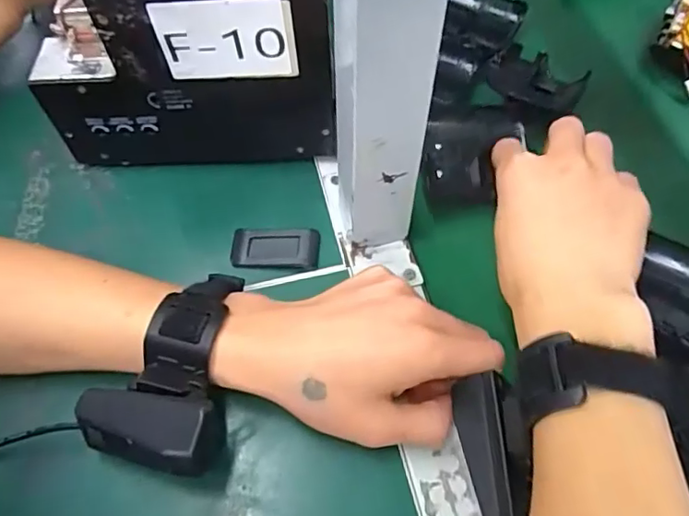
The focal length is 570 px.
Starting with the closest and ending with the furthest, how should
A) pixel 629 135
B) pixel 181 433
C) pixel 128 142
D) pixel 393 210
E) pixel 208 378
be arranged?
pixel 181 433 → pixel 208 378 → pixel 393 210 → pixel 128 142 → pixel 629 135

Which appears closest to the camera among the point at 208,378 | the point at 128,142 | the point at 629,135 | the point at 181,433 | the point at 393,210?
the point at 181,433

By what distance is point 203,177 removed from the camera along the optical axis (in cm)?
40.4

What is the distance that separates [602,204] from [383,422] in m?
0.157

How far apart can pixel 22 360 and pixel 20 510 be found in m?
0.082

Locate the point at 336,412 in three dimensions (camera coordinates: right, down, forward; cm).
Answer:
(-0.4, 7.8, 28.7)

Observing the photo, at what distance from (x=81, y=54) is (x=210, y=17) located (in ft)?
0.331

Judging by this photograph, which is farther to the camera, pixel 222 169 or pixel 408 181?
pixel 222 169

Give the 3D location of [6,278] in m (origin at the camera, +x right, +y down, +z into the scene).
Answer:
(-0.179, 0.011, 0.304)

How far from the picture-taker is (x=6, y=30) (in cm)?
42.2

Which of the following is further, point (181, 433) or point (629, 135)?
point (629, 135)

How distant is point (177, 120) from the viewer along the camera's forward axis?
1.195 feet

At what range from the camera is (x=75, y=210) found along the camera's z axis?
0.391 m

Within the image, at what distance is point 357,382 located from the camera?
280 millimetres

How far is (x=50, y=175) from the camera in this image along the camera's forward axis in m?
0.401

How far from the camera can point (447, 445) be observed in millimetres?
308

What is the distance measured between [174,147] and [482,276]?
0.225 m

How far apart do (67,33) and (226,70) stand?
10.2cm

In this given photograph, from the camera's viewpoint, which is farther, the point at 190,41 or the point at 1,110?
the point at 1,110

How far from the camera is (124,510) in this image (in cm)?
32.0

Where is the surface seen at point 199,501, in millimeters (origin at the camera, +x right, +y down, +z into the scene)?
(-81, 136, 320)

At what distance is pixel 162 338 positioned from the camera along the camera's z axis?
29.1 cm

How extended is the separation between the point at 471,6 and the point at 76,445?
17.14 inches
